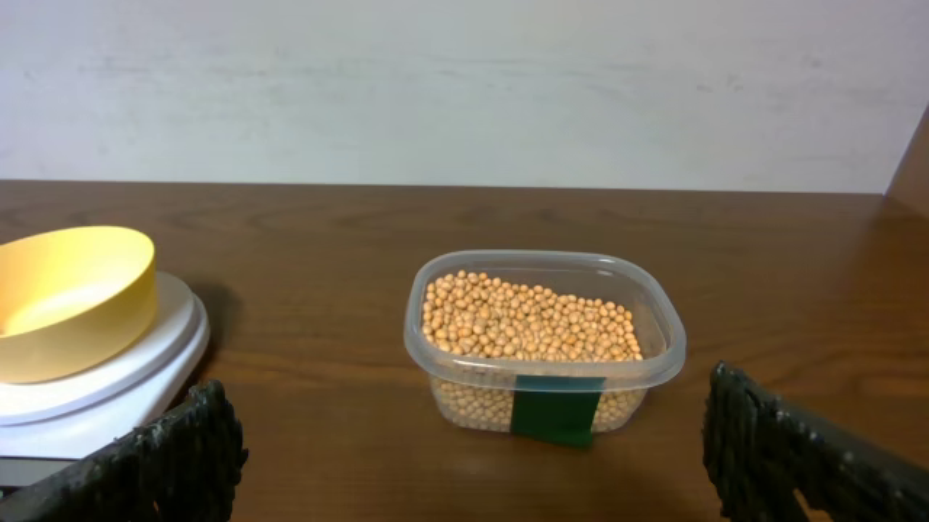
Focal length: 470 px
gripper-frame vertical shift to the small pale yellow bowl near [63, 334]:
down: 70 millimetres
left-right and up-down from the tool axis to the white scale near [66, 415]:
left: 226 millimetres / down: 121 millimetres
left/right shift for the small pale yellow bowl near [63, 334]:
left: 213 millimetres
